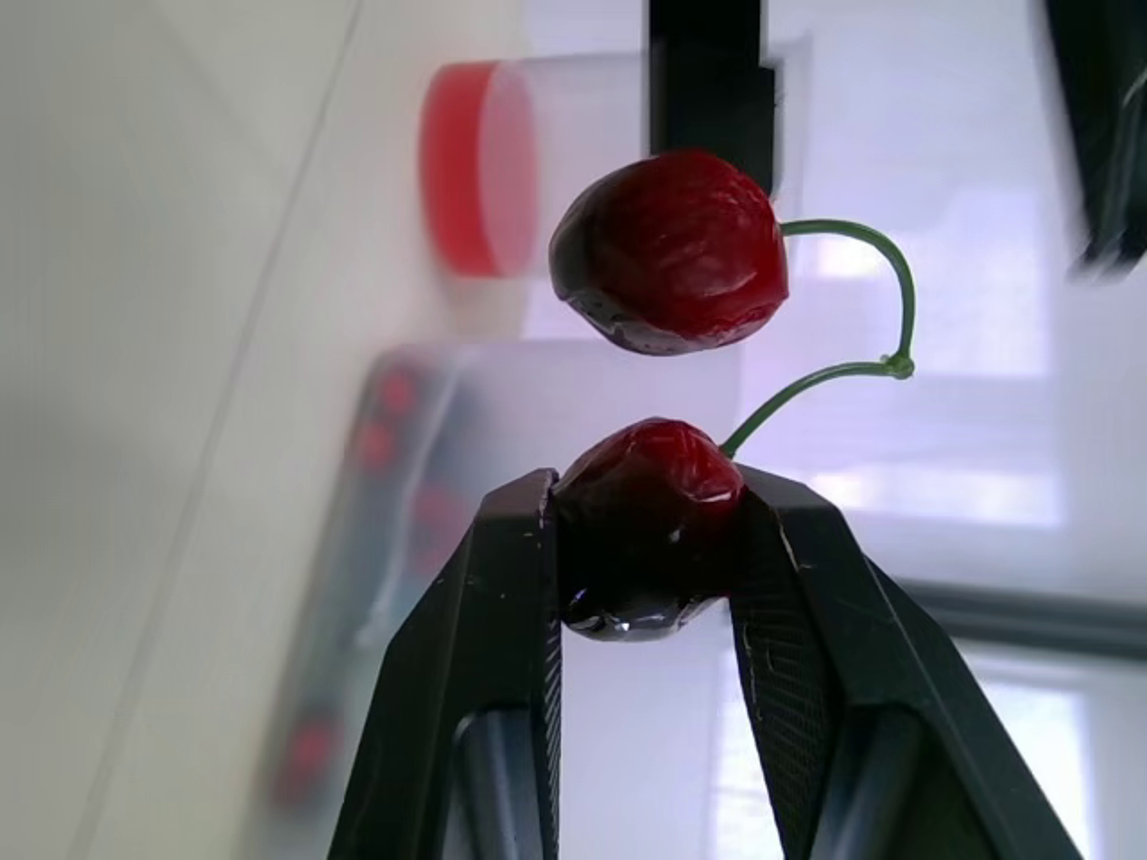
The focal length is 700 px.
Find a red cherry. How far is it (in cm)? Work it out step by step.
Pixel: (667, 251)
Opposite edges: (555, 293), (776, 223)
Apparent span = sqrt((776 - 555)^2 + (293 - 223)^2) = 232 px
Actual span ≈ 3.0 cm
Depth = focal length * actual span / apparent span = 700 * 3.0 / 232 = 9.1 cm
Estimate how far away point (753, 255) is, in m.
0.086
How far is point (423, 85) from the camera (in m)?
0.472
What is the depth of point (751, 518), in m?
0.085
